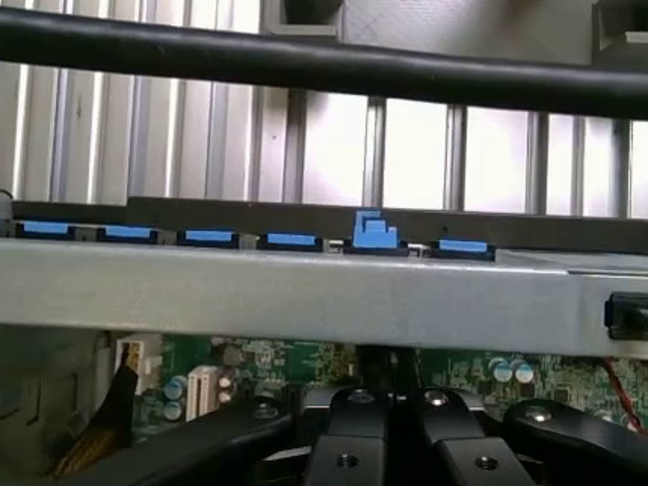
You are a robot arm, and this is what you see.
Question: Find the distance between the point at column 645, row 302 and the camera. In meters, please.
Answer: 0.115 meters

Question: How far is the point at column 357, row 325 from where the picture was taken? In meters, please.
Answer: 0.119 meters

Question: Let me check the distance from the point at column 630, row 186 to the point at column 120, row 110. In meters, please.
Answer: 0.253 meters

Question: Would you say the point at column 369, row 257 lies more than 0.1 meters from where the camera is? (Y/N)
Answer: Y

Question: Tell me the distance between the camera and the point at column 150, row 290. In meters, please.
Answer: 0.122 meters

